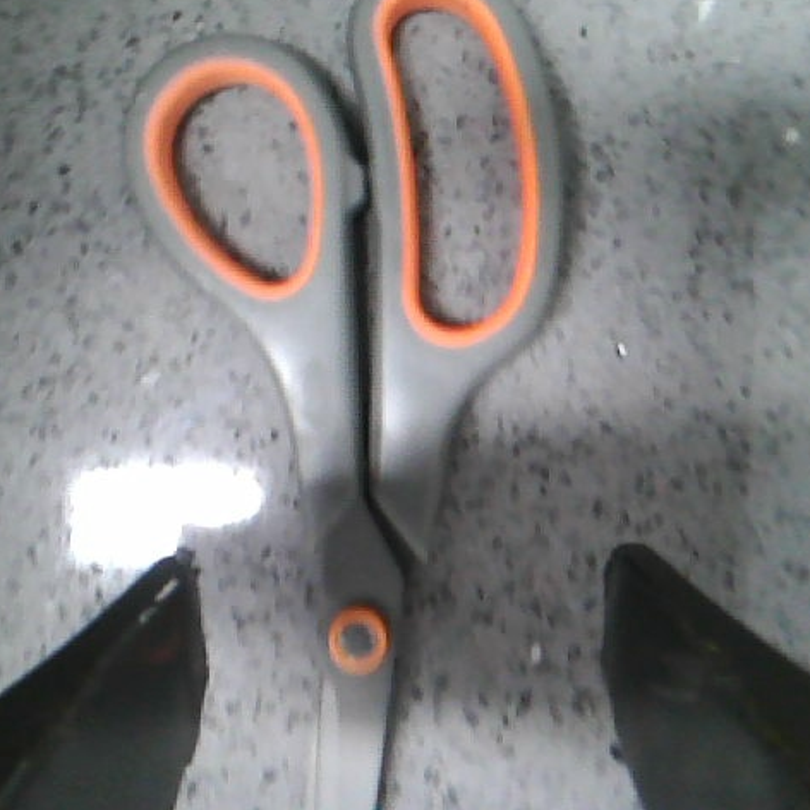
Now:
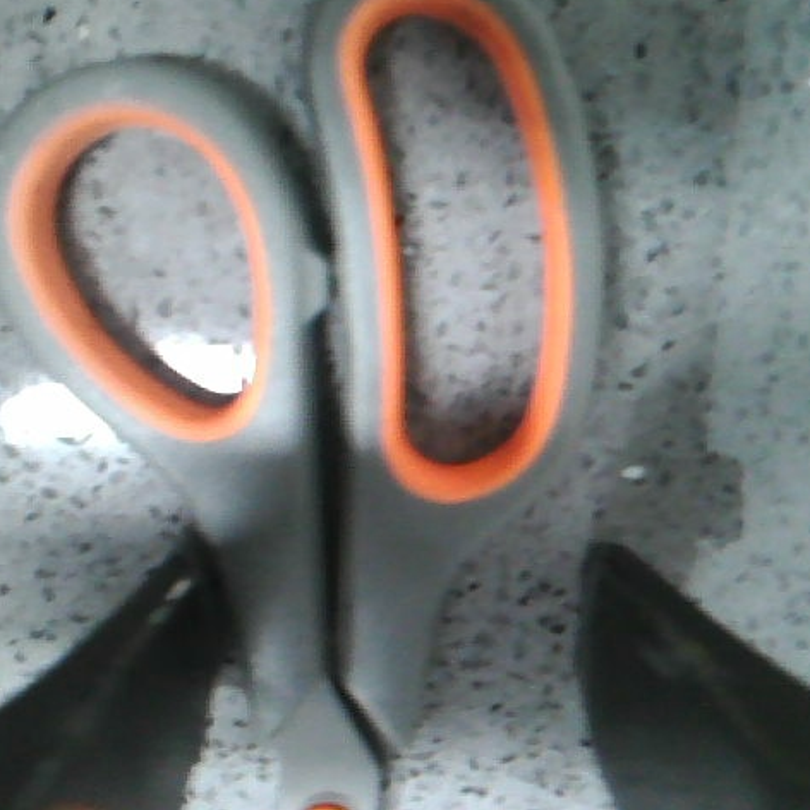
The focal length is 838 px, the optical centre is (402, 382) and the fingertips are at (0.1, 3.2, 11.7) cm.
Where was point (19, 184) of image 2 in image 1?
[154, 113]
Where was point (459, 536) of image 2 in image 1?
[461, 377]
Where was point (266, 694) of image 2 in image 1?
[314, 507]
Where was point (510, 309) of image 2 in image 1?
[498, 217]
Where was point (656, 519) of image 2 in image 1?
[617, 383]
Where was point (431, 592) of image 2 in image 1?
[440, 421]
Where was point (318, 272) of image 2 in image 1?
[357, 175]
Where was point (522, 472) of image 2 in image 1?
[507, 325]
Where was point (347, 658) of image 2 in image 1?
[376, 477]
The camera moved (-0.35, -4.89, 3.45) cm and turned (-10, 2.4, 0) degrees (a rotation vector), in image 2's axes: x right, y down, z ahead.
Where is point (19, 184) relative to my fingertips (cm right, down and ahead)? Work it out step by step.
Match in image 1: (154, 113)
Lens distortion: small
Corrected for the turn = (154, 113) rotated by (10, -2.4, 0) degrees = (94, -65)
Disparity in y = -65 - 184 = -249 px
Pixels from centre = -65 - 382 = -447 px
Depth = (focal length * move down - pixels from centre * move ahead) / disparity = (838 * (-4.89) - (-447) * 3.45) / (-249) = (-4097.82 - (-1542.15)) / (-249) = -2555.67 / (-249) = 10.3 cm
Right of the camera = (x - centre x) * depth / focal length = (19 - 402) * 10.3 / 838 = -4.7 cm
Down from the camera = (y - centre y) * depth / focal length = (184 - 382) * 10.3 / 838 = -2.4 cm
Offset = (right, down, depth) - fingertips = (-4.7, -2.4, 10.3) - (0.1, 3.2, 11.7) = (-4.8, -5.6, -1.4) cm
Is that point where the fingertips would close? no
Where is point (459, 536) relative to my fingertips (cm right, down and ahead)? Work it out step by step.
Match in image 1: (461, 377)
Lens distortion: small
Corrected for the turn = (461, 377) rotated by (10, -2.4, 0) degrees = (426, 229)
Disparity in y = 229 - 536 = -307 px
Pixels from centre = 229 - 382 = -153 px
Depth = (focal length * move down - pixels from centre * move ahead) / disparity = (838 * (-4.89) - (-153) * 3.45) / (-307) = (-4097.82 - (-527.85)) / (-307) = -3569.97 / (-307) = 11.6 cm
Right of the camera = (x - centre x) * depth / focal length = (459 - 402) * 11.6 / 838 = 0.8 cm
Down from the camera = (y - centre y) * depth / focal length = (536 - 382) * 11.6 / 838 = 2.1 cm
Offset = (right, down, depth) - fingertips = (0.8, 2.1, 11.6) - (0.1, 3.2, 11.7) = (0.7, -1.1, -0.1) cm
Is that point where the fingertips would close? maybe
